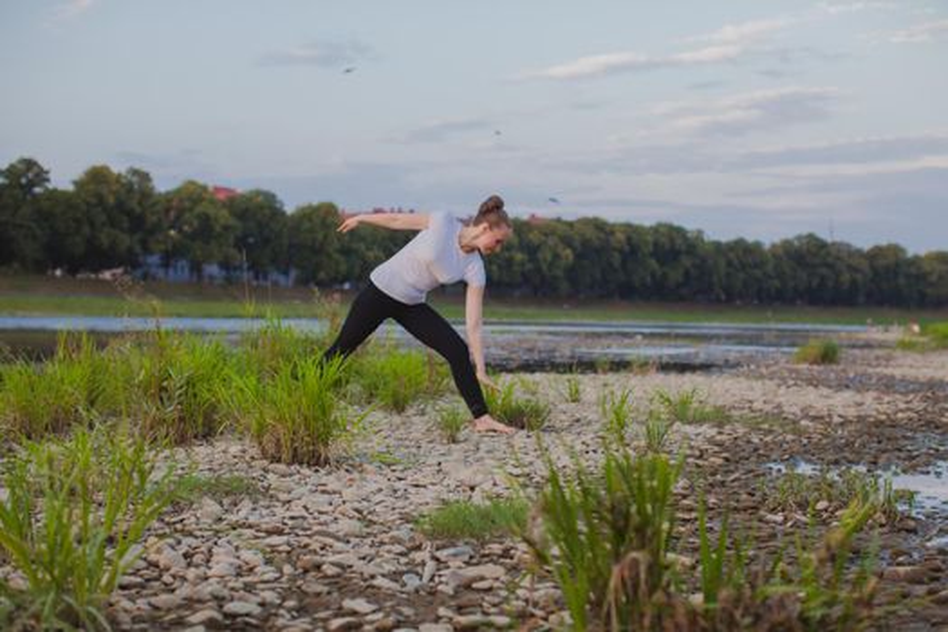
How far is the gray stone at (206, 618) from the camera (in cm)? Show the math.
Endpoints: (185, 618), (222, 615)
True size ≈ 16.2 cm
Size in pixels = √((222 − 185)² + (618 − 615)²) = 37 px
Focal length ≈ 1010 px
Depth = focal length × true size / size in pixels = 1010 × 16.2 / 37 = 442.2 cm
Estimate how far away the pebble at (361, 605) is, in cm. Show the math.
Endpoints: (341, 602), (377, 608)
True size ≈ 16.6 cm
Size in pixels = √((377 − 341)² + (608 − 602)²) = 36 px
Depth = focal length × true size / size in pixels = 1010 × 16.6 / 36 = 465.7 cm
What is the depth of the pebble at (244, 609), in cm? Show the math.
Endpoints: (222, 607), (261, 609)
True size ≈ 17.5 cm
Size in pixels = √((261 − 222)² + (609 − 607)²) = 39 px
Depth = focal length × true size / size in pixels = 1010 × 17.5 / 39 = 453.2 cm
